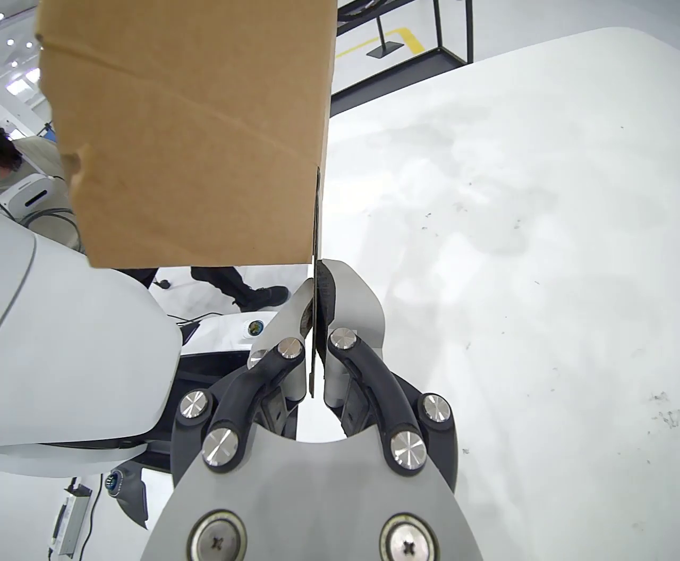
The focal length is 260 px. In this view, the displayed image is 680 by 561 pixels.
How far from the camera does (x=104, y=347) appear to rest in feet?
0.836

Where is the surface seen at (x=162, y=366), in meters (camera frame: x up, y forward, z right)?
(-0.114, 0.318, -0.195)

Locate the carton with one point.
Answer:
[186, 133]

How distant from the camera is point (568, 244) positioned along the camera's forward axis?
0.223 meters

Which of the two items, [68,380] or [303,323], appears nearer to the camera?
[303,323]

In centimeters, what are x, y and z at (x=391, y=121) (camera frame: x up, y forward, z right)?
(28.0, 45.3, 13.0)

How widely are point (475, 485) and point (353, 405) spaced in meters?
0.176

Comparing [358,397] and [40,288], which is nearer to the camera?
[358,397]

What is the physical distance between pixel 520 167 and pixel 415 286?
20.5 cm

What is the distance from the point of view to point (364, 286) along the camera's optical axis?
10.6 cm

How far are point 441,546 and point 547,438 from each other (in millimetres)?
197

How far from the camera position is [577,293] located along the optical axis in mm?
201

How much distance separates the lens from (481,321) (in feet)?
0.734

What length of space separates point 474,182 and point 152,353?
0.445 metres

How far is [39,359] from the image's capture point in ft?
0.659

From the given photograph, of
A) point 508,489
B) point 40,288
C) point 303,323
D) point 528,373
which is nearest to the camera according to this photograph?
point 303,323

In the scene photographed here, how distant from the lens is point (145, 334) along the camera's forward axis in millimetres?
302

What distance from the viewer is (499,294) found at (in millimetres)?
229
